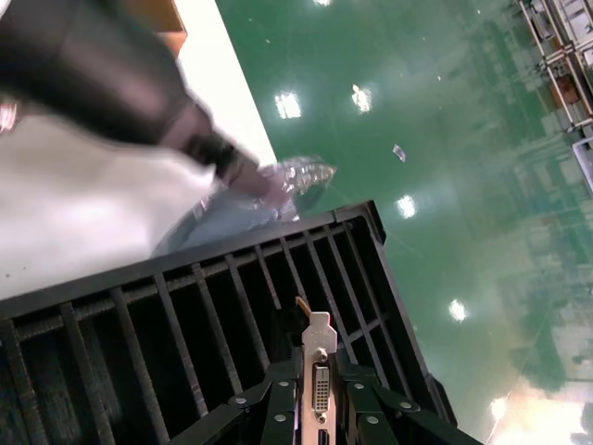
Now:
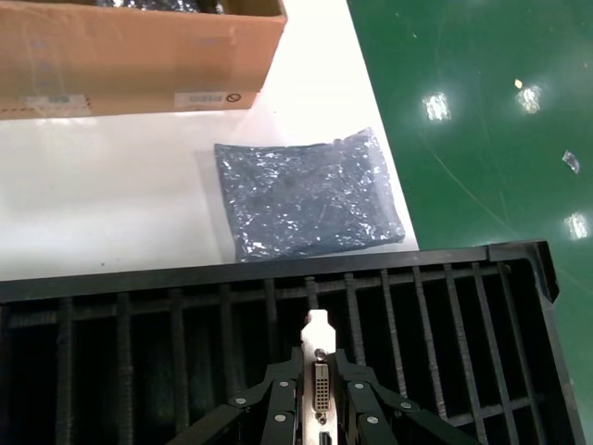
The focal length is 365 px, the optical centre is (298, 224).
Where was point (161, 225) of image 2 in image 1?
[67, 228]
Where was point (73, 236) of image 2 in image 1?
out of view
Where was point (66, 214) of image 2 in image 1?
out of view
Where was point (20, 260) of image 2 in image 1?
out of view
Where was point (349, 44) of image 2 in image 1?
[226, 53]
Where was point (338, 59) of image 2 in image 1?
[218, 66]
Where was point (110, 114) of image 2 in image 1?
out of view
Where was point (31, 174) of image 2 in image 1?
out of view
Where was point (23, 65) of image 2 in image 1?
out of view
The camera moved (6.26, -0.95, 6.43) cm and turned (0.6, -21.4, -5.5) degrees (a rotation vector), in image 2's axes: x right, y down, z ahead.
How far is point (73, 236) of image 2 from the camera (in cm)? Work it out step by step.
Same point in image 1: out of view, so can't triangulate
Depth ≈ 39.0 cm
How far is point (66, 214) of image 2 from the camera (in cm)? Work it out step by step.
Same point in image 1: out of view, so can't triangulate
Depth ≈ 39.3 cm
